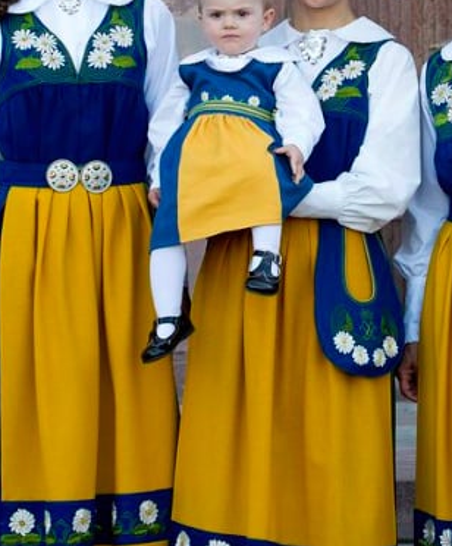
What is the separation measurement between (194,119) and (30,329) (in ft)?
1.86

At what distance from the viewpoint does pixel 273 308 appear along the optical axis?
4.04m

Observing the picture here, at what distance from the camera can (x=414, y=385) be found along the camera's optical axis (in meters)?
4.25

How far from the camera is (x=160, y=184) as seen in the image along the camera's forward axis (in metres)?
4.05

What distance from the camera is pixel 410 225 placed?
430cm

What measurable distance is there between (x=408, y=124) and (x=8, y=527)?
47.1 inches

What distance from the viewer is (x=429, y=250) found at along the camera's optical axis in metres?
4.26

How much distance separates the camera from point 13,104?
4173 mm

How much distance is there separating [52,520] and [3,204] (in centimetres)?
68

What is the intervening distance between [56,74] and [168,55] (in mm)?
289

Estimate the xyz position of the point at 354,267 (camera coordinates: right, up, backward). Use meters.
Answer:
(0.27, 0.01, -4.07)

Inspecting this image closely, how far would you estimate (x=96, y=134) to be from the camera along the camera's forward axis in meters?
4.17

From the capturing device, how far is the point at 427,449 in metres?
4.11

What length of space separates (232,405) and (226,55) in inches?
29.0

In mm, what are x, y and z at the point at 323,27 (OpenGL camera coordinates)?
(212, 534, -4211)

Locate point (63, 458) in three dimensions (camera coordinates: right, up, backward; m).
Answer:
(-0.34, -0.39, -4.09)

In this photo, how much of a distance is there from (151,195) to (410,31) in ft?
11.9

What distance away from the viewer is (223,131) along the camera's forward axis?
400 centimetres
